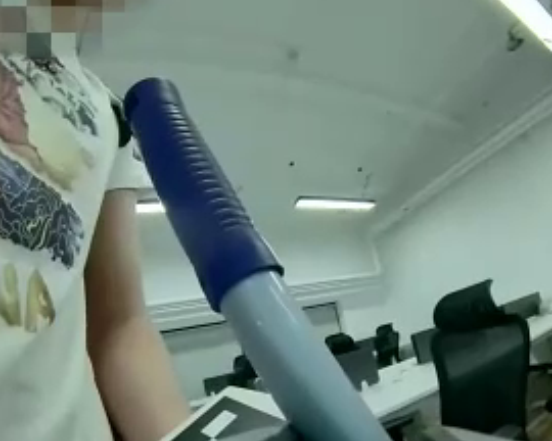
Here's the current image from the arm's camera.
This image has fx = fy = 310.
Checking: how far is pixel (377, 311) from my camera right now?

520.0cm, roughly.

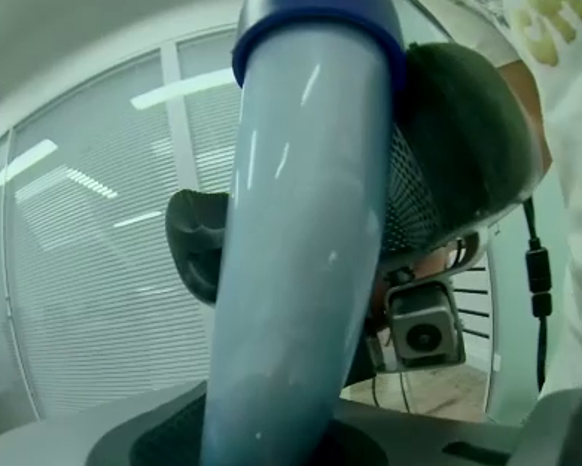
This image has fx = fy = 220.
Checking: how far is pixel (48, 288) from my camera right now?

67.0cm, roughly.

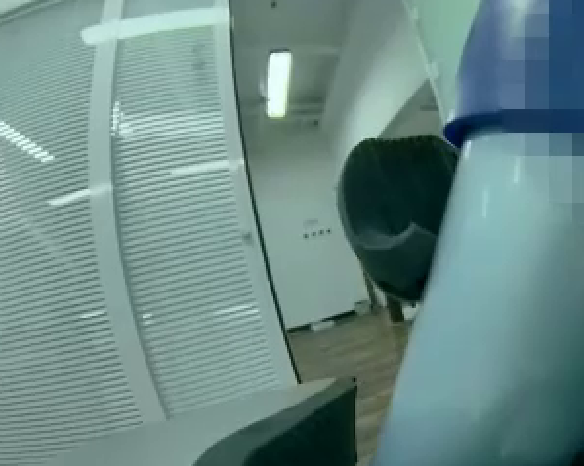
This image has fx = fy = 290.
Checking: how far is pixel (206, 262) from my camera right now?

98.6cm, roughly.

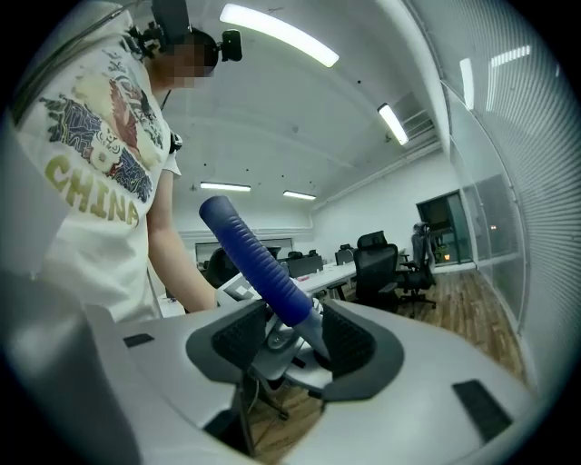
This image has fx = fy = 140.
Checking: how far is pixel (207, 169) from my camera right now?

303.1cm, roughly.

